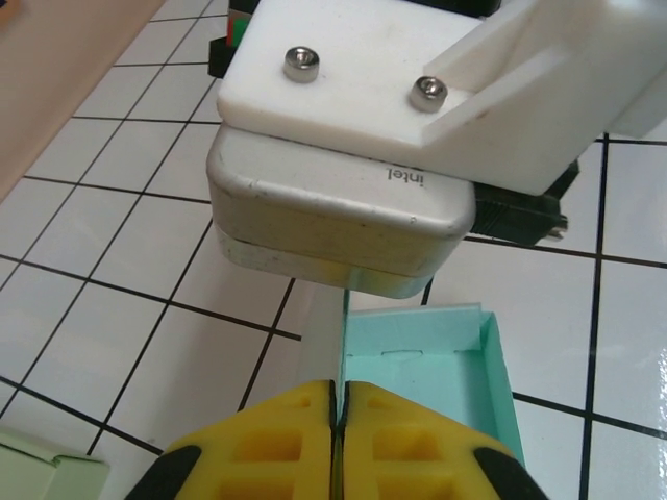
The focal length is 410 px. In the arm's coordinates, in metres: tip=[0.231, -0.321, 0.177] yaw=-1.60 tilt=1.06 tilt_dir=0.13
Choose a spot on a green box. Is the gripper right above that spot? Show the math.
Green box: at (38, 469)
Spot straight below the gripper: (413, 471)
Gap right in the image ≈ -0.222 m
Gap up in the image ≈ 0.002 m
Image right, in the arm's axes = (cos(yaw), sin(yaw)) = (cos(-1.60), sin(-1.60)) = (-0.029, -1.000)
Image up, in the arm's axes = (-sin(yaw), cos(yaw)) = (1.000, -0.029)
Move = gap right * image right + gap up * image up = -0.222 * (-0.029, -1.000) + 0.002 * (1.000, -0.029) = (0.008, 0.222) m
Goal = tip + move = (0.231, -0.321) + (0.008, 0.222) = (0.239, -0.099) m
Length of the move = sqrt(0.008^2 + 0.222^2) = 0.222 m
Lined up (within 0.02 m)? 0.222 >= 0.02, so no
